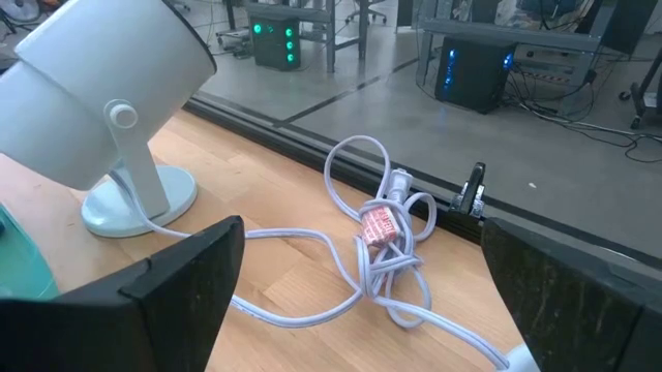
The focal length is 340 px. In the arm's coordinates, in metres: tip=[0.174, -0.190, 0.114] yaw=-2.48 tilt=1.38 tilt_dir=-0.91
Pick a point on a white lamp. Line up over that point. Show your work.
White lamp: pixel (116, 62)
Where the gripper would land: below the picture
Gap right in the picture ≈ -0.164 m
Gap up in the picture ≈ 0.165 m
Picture right, in the arm's axes = (cos(yaw), sin(yaw)) = (cos(-2.48), sin(-2.48)) = (-0.789, -0.614)
Picture up, in the arm's axes = (-sin(yaw), cos(yaw)) = (0.614, -0.789)
Move = gap right · picture right + gap up · picture up = -0.164 · (-0.789, -0.614) + 0.165 · (0.614, -0.789) = (0.231, -0.029) m
New position = tip + move = (0.174, -0.190) + (0.231, -0.029) = (0.405, -0.219) m
Distance to move = √(0.231² + (-0.029)²) = 0.233 m
Lined up already (within 0.02 m)? 0.233 ≥ 0.02, so no
